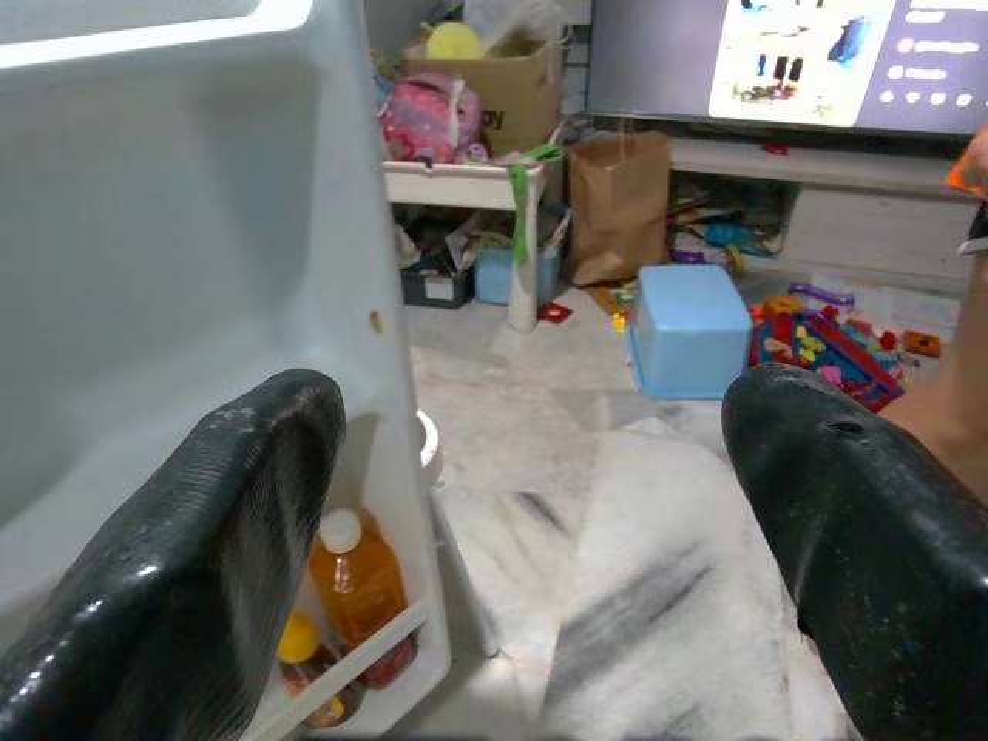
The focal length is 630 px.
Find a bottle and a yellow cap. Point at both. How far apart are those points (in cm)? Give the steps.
Bottle: pixel (355, 570), depth ≈ 49.7 cm
Yellow cap: pixel (300, 639), depth ≈ 48.9 cm
Offset across the image ≈ 6.7 cm
Depth offset = 49.7 - 48.9 = 0.8 cm
Straight-line distance = √(offset across the image² + depth offset²) = √(6.7² + 0.8²) = 6.7 cm
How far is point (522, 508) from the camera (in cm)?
109.1
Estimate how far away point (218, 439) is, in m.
0.071
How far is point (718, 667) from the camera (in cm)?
86.6
